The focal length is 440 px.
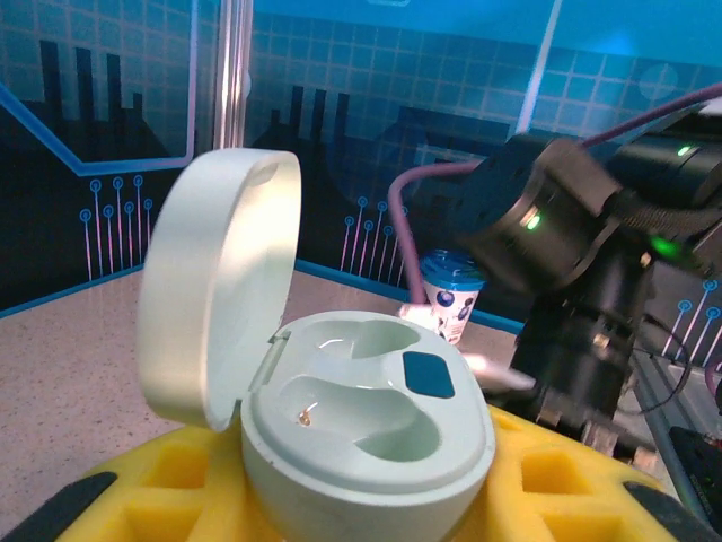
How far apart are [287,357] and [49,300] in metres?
0.618

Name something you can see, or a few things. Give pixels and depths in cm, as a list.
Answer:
- open charging case (367, 424): 6.8 cm

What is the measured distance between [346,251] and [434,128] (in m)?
0.262

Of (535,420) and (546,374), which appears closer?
(535,420)

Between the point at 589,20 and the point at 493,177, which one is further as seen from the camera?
the point at 589,20

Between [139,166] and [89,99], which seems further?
[139,166]

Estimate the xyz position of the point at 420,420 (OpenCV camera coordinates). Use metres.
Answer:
(0.009, 0.022, 0.065)

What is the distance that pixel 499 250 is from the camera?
211 millimetres

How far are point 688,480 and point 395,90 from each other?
0.618 meters

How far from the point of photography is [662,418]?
0.505 metres

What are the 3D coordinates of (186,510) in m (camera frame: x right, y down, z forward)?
(-0.022, 0.030, 0.054)

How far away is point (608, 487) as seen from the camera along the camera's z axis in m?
0.059

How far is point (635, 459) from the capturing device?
0.189m

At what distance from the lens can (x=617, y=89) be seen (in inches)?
23.45

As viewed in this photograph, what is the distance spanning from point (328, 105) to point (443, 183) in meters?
0.236

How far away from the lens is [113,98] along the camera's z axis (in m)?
0.589

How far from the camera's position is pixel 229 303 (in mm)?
76

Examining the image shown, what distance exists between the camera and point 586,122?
618mm
